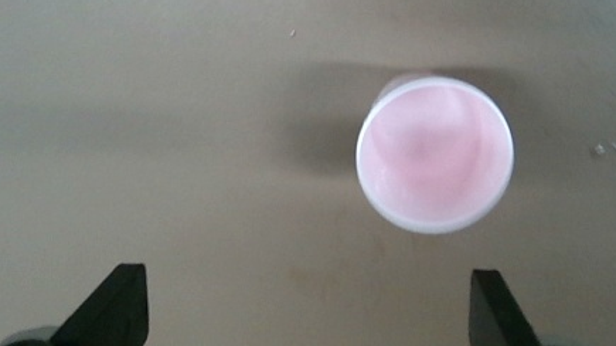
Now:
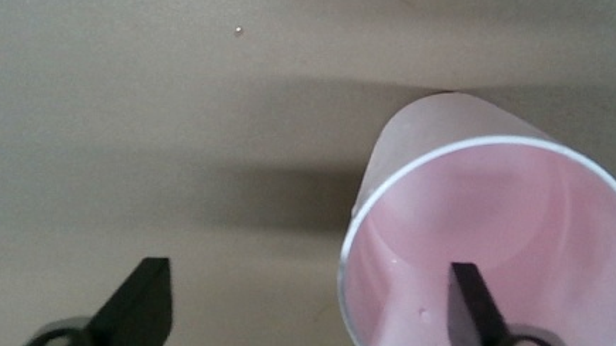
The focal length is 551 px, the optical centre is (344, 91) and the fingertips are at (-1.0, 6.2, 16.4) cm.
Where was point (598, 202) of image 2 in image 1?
[497, 135]
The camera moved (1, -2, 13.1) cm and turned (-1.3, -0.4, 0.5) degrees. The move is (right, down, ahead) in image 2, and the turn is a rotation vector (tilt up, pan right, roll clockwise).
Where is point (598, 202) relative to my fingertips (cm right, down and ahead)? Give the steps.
In image 1: (497, 135)
Lens distortion: small
With the camera's turn undone = (497, 135) rotated by (1.3, 0.4, -0.5) degrees = (501, 121)
Disparity in x = 501 - 598 = -97 px
Pixels from centre = 501 - 344 = 157 px
Depth = (focal length × move right - pixels from centre × move ahead) / disparity = (551 × 1 - 157 × 13.1) / (-97) = (551 - 2056.7) / (-97) = -1505.7 / (-97) = 15.5 cm
Right of the camera = (x - centre x) × depth / focal length = (598 - 344) × 15.5 / 551 = 7.1 cm
Down from the camera = (y - centre y) × depth / focal length = (202 - 91) × 15.5 / 551 = 3.1 cm
From the fingertips = (right, down, depth) - fingertips = (7.1, 3.1, 15.5) - (-1.0, 6.2, 16.4) = (8.1, -3.1, -0.9) cm
Is that point where the fingertips would close? no
